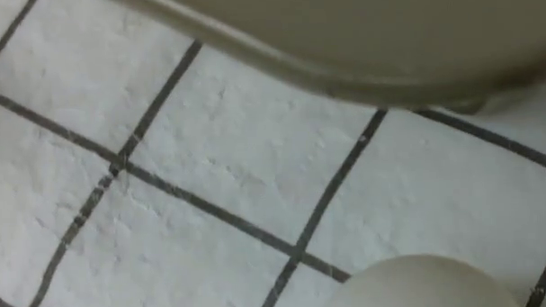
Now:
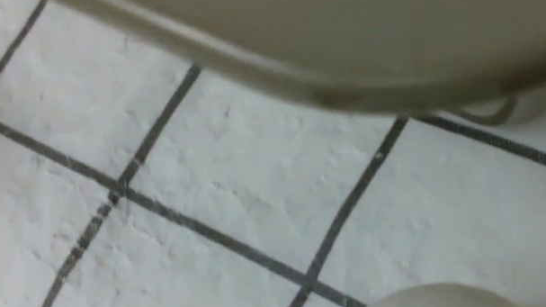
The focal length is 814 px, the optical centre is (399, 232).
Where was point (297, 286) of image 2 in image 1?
[286, 257]
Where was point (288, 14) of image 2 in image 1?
[314, 29]
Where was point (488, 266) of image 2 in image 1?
[461, 242]
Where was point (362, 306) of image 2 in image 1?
[346, 276]
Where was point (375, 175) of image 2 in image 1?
[359, 156]
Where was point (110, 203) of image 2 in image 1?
[110, 176]
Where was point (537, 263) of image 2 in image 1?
[504, 240]
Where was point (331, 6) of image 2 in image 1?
[350, 24]
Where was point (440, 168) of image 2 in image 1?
[419, 152]
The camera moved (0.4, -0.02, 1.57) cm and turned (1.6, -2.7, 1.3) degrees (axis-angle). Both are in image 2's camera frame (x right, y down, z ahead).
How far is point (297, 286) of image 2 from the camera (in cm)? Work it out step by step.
Match in image 1: (286, 257)
Lens distortion: small
Without the rotation = (286, 257) rotated by (-1.6, 2.7, -1.3) degrees = (326, 282)
Disparity in x = 326 - 297 = 29 px
Pixels from centre = 326 - 399 = -73 px
Depth = (focal length * move right - pixels from centre * move ahead) / disparity = (814 * 0.4 - (-73) * 1.57) / 29 = (325.6 - (-114.61)) / 29 = 440.21 / 29 = 15.2 cm
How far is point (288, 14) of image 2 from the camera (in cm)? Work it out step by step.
Match in image 1: (314, 29)
Lens distortion: small
Without the rotation = (314, 29) rotated by (-1.6, 2.7, -1.3) degrees = (349, 55)
Disparity in x = 349 - 288 = 61 px
Pixels from centre = 349 - 399 = -50 px
Depth = (focal length * move right - pixels from centre * move ahead) / disparity = (814 * 0.4 - (-50) * 1.57) / 61 = (325.6 - (-78.5)) / 61 = 404.1 / 61 = 6.6 cm
